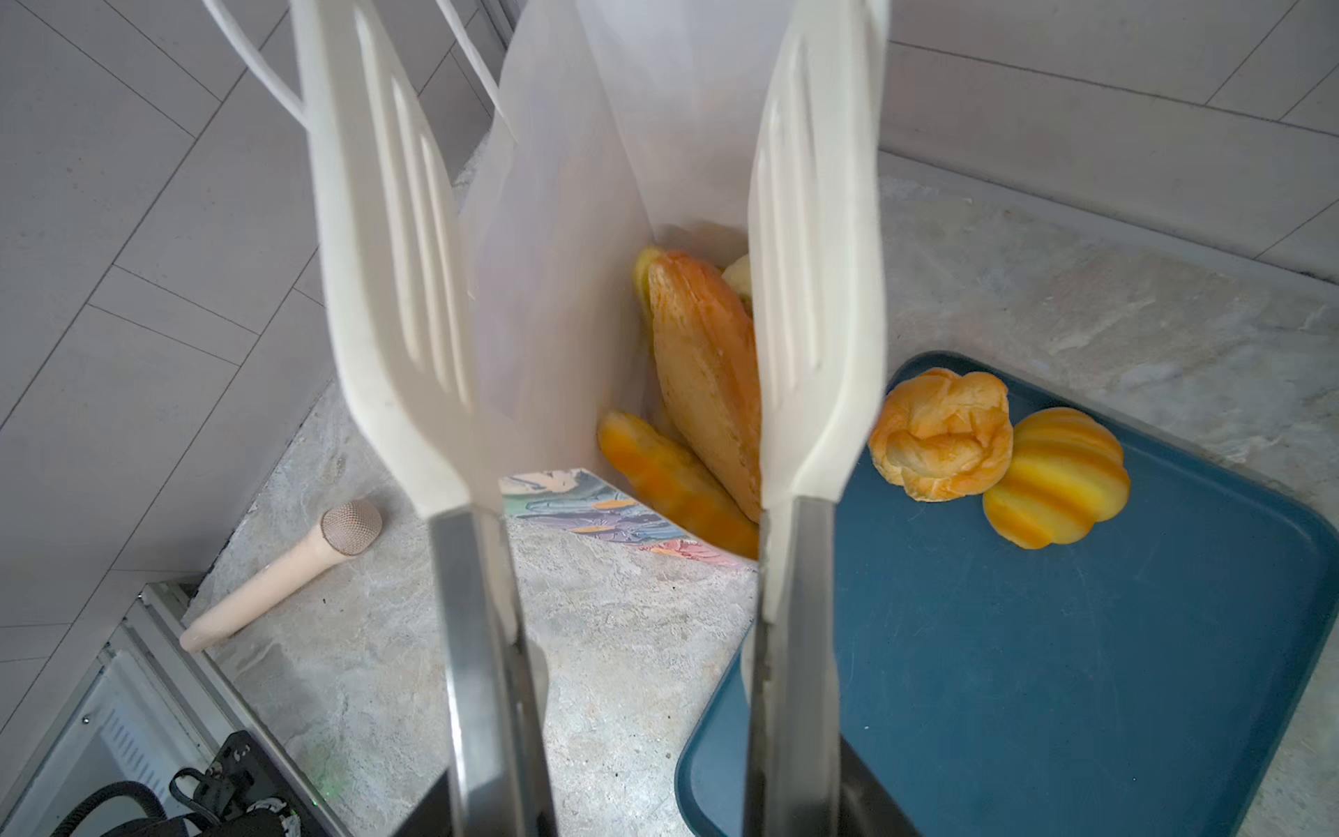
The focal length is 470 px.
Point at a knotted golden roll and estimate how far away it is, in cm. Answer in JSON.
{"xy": [941, 443], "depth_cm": 30.7}
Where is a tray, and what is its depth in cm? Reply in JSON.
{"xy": [1071, 690], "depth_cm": 29.9}
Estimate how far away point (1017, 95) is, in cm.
34.6
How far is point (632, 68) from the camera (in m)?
0.212
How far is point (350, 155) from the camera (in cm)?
5.8
